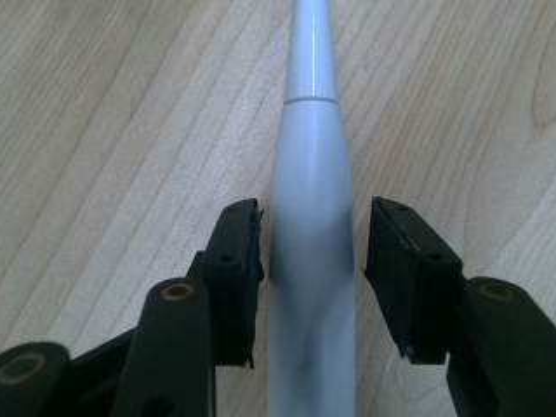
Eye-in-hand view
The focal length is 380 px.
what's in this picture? a pale, smooth, handle-like object lies on a light wood-grain surface between two black gripper fingers.
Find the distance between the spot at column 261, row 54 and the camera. 4.8 inches
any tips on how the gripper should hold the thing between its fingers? close both fingers gently and evenly on the wide part, since the smooth surface could slip.
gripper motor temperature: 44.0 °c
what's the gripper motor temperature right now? the gripper motor is at 44.0 °c.
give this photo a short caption gripper lined up around a smooth handle
